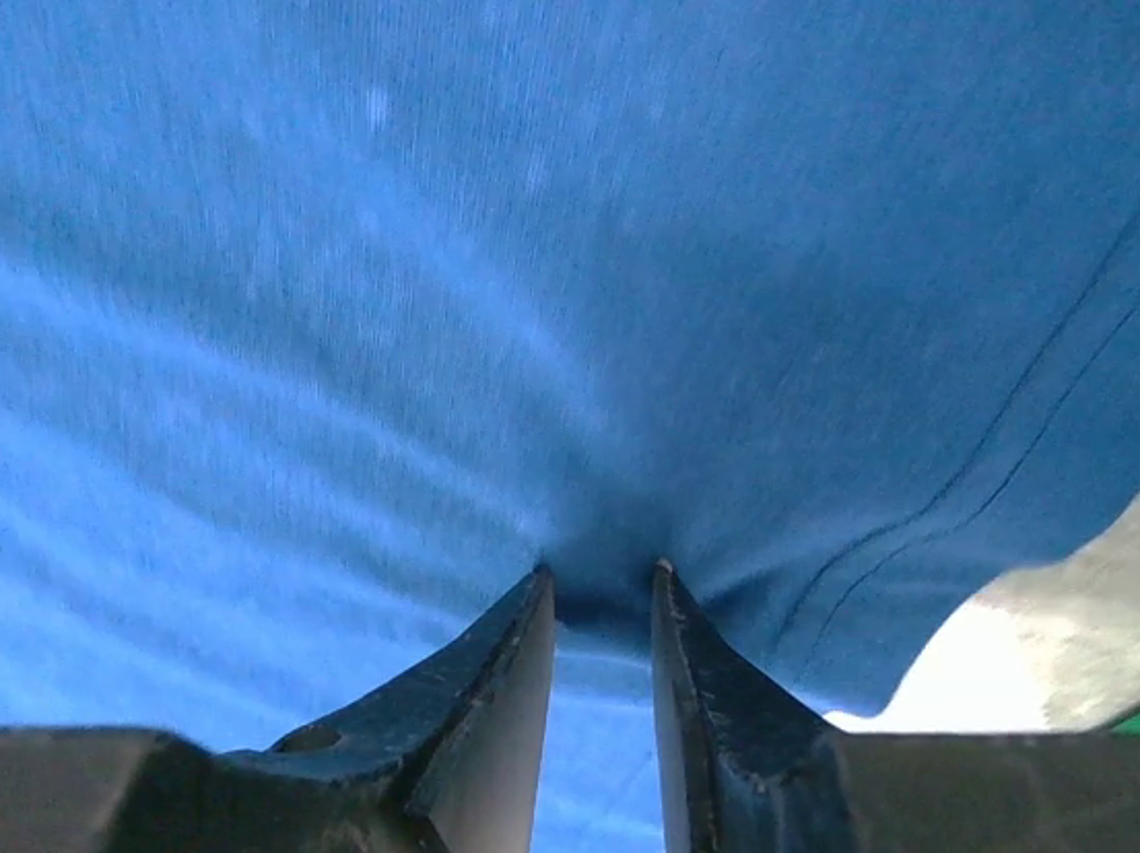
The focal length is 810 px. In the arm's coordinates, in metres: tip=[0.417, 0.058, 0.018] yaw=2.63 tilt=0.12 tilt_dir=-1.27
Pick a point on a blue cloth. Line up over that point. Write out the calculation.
Blue cloth: pixel (361, 308)
Going straight down, the gripper lands at: (600, 590)
Error right in the image ≈ -0.031 m
Error up in the image ≈ 0.058 m
Image right, in the arm's axes = (cos(yaw), sin(yaw)) = (cos(2.63), sin(2.63)) = (-0.872, 0.490)
Image up, in the arm's axes = (-sin(yaw), cos(yaw)) = (-0.490, -0.872)
Move = error right × image right + error up × image up = -0.031 × (-0.872, 0.490) + 0.058 × (-0.490, -0.872) = (-0.001, -0.066) m
Goal = tip + move = (0.417, 0.058) + (-0.001, -0.066) = (0.416, -0.008) m
Length of the move = √((-0.001)² + (-0.066)²) = 0.066 m
Lined up already (within 0.02 m)? 0.066 ≥ 0.02, so no
